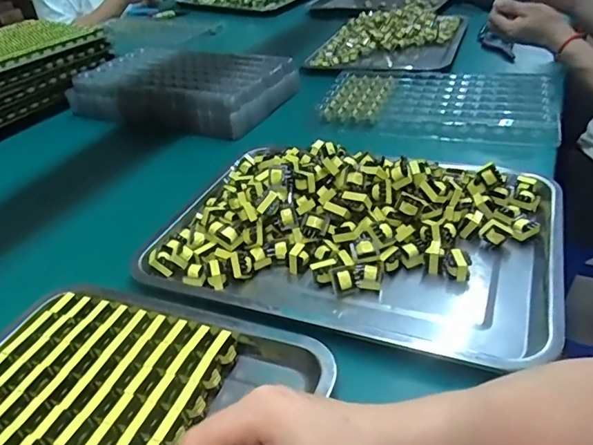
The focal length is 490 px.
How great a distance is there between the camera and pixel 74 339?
410mm

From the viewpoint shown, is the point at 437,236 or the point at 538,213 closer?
the point at 437,236

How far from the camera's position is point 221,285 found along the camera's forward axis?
47.2 centimetres

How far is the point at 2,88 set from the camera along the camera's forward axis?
83.5cm

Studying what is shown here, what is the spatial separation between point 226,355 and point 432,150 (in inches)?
17.74

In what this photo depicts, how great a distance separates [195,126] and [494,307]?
536 millimetres

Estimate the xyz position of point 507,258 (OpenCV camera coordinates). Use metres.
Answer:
(0.199, 0.034, 0.461)

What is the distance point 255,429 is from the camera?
22.5cm

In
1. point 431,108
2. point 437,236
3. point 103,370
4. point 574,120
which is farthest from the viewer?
point 574,120

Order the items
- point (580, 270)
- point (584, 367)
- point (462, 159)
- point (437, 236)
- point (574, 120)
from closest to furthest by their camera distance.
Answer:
point (584, 367)
point (437, 236)
point (462, 159)
point (574, 120)
point (580, 270)

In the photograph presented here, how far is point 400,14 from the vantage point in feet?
3.622

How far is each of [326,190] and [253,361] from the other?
187mm

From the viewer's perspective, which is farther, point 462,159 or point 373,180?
point 462,159

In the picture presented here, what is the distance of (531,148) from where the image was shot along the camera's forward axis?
634mm

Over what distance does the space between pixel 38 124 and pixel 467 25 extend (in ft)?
2.983

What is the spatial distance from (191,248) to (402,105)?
0.426m

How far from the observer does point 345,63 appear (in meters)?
0.998

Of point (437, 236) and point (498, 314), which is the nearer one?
point (498, 314)

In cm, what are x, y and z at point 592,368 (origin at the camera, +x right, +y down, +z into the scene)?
(18.5, 9.1, 30.5)

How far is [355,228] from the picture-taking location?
473 mm

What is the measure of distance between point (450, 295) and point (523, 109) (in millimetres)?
376

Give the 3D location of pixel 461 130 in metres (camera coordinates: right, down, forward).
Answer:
(0.231, -0.129, 0.686)

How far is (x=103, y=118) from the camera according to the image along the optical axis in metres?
0.855
